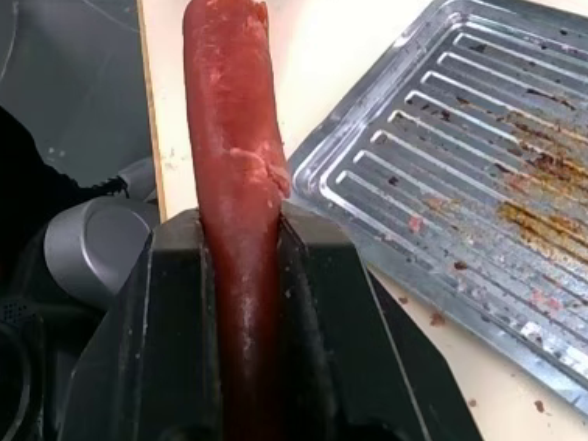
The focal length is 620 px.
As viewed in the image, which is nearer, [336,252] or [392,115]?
[336,252]

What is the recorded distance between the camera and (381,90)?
27.3 centimetres

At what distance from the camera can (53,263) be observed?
16.95 inches

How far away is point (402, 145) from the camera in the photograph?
26.1cm

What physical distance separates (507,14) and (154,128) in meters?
0.175

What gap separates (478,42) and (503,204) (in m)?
0.076

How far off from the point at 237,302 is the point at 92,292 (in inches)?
14.18

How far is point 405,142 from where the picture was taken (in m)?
0.261

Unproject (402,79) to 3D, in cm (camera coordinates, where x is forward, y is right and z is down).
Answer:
(27.4, 4.7, -6.2)

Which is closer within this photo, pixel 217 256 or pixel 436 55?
pixel 217 256

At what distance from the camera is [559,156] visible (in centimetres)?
24.1

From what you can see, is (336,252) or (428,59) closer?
(336,252)

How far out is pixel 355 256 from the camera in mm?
77

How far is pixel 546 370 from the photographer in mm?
214

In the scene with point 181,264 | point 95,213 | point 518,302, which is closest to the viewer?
point 181,264

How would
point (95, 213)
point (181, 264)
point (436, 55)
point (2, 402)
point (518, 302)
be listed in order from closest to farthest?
1. point (181, 264)
2. point (518, 302)
3. point (436, 55)
4. point (2, 402)
5. point (95, 213)

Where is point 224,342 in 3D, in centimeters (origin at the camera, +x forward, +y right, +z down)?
(8.1, -0.9, 1.6)

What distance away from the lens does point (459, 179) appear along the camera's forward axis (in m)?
0.248

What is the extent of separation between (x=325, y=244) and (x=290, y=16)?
265 millimetres

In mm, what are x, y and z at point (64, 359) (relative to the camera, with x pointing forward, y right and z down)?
(366, -140, 85)

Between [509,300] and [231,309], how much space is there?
167mm

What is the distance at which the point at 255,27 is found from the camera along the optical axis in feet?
0.345

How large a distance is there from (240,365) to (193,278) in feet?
0.051
